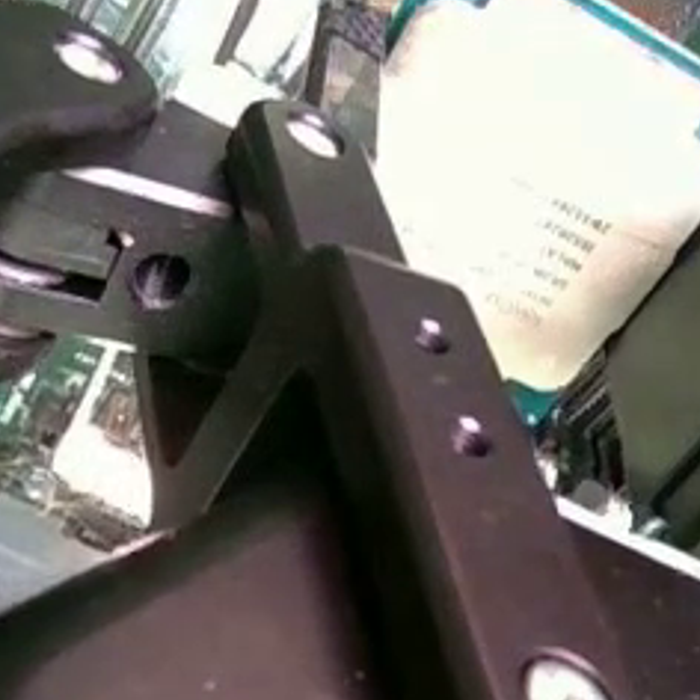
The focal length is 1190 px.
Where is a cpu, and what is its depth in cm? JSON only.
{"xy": [570, 114], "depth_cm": 12.8}
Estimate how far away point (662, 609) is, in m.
0.083
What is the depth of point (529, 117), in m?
0.127
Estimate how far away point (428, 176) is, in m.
0.128
